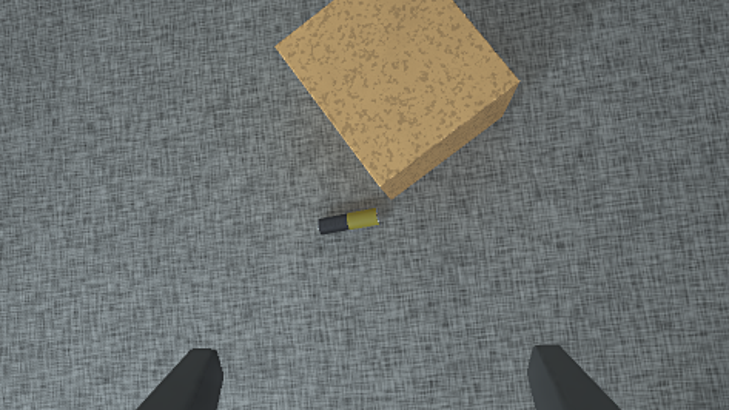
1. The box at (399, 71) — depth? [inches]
13.3 inches
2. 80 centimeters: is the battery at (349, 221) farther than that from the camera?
No
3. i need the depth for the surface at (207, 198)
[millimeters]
448 millimeters
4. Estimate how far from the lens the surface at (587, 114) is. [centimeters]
40.8 centimeters
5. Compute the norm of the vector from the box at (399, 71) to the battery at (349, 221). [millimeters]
133 millimeters
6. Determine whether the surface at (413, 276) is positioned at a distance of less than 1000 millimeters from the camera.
Yes
